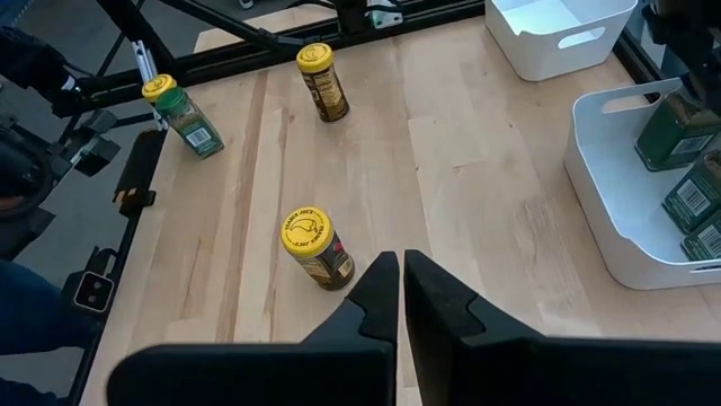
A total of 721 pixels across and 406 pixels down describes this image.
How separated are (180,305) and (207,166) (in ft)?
0.731

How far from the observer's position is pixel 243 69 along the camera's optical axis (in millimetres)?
687

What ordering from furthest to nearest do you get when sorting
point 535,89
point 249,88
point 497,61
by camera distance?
point 249,88, point 497,61, point 535,89

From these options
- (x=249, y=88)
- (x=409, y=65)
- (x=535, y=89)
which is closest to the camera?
(x=535, y=89)

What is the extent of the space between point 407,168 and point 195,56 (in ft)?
1.689

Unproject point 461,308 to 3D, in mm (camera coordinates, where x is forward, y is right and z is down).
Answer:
(70, 19, 20)

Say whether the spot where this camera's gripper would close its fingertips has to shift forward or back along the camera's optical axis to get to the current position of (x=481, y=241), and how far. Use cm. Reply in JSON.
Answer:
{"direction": "forward", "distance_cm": 29.8}

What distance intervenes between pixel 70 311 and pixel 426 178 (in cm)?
46.1

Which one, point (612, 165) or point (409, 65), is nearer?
point (612, 165)

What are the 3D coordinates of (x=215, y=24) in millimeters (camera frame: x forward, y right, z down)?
(605, -245, -302)

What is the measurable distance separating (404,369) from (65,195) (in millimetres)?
2259

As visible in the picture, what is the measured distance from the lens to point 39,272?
5.460 ft

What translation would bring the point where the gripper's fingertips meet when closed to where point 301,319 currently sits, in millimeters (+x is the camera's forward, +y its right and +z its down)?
(296, -78, 109)

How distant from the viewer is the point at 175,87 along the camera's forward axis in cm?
51.8

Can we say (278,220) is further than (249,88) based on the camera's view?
No

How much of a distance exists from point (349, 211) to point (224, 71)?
1.383ft

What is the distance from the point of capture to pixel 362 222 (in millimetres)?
455

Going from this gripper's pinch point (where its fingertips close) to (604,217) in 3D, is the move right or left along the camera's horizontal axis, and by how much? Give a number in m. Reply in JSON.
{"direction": "right", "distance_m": 0.220}

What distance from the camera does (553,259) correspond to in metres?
0.379

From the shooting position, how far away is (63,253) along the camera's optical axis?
1.695 metres

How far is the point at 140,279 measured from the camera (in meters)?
0.485

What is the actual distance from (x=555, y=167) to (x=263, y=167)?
15.61 inches

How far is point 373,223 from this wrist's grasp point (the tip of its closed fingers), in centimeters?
34.2

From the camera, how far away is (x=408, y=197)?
46.0cm

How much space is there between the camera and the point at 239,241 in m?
0.481

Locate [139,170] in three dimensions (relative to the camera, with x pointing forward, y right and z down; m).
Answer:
(0.598, -0.368, -0.056)

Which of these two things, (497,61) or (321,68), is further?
(497,61)
